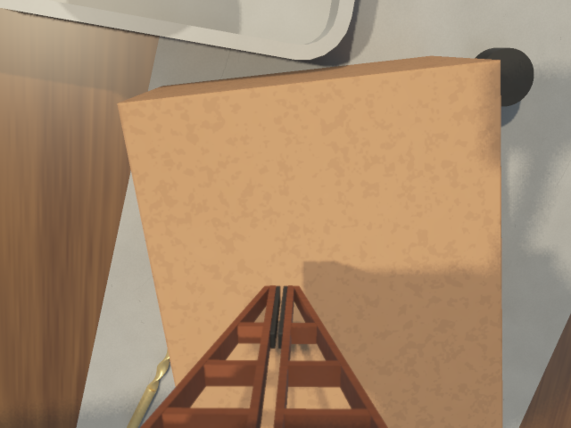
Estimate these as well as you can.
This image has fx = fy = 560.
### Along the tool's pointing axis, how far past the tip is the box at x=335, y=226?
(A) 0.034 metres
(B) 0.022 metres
A

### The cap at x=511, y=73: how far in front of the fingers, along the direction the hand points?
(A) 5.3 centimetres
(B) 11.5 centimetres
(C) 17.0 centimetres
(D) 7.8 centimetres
B

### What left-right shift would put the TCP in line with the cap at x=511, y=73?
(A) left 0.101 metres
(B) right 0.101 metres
B

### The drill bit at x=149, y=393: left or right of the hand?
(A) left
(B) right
A

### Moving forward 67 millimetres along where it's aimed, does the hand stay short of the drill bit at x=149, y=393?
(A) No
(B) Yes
B

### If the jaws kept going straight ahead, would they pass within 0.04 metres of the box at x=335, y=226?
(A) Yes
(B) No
A

